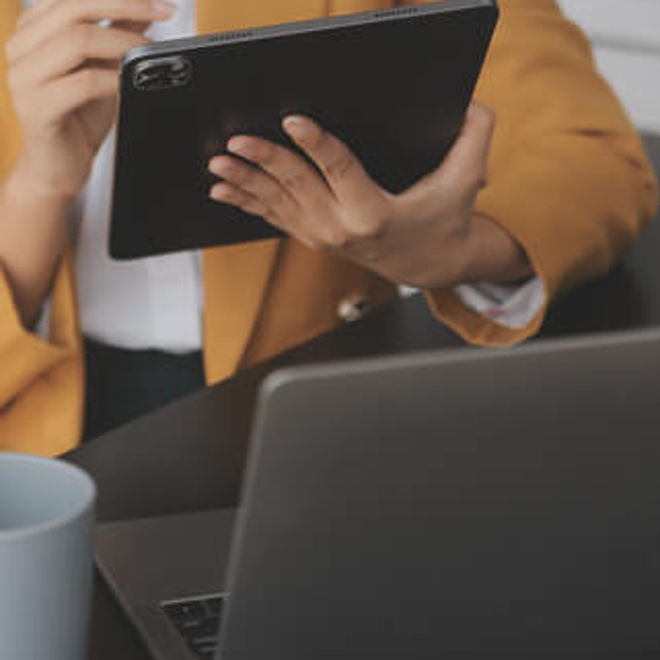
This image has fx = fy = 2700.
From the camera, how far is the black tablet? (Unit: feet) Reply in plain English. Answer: It's 5.1 ft away.
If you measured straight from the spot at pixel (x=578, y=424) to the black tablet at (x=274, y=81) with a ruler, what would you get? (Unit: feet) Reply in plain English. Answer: My estimate is 1.3 ft.
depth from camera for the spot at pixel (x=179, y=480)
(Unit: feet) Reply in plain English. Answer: Around 5.1 ft.
